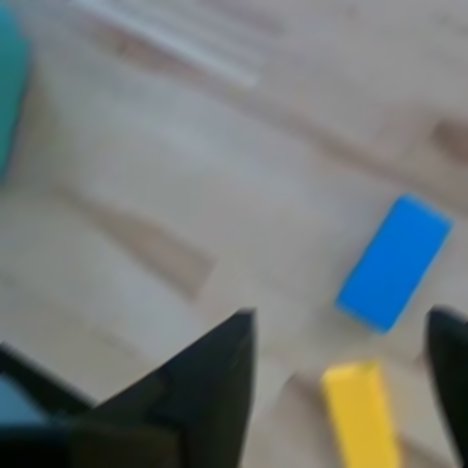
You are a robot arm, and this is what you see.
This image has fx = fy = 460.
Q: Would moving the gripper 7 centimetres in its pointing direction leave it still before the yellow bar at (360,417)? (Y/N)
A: Y
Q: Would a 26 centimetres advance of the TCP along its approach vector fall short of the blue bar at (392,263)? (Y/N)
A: N
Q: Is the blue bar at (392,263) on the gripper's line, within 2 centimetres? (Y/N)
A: N
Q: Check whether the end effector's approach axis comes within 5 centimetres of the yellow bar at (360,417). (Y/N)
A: N
